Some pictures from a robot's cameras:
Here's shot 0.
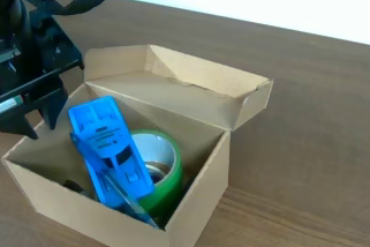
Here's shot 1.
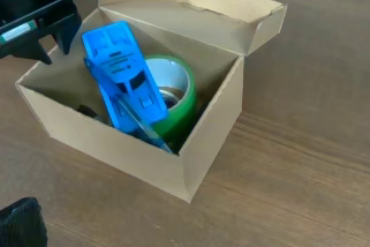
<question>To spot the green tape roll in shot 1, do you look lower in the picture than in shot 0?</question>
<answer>no</answer>
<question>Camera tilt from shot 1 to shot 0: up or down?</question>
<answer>up</answer>
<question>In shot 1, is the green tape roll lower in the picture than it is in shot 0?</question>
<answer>no</answer>
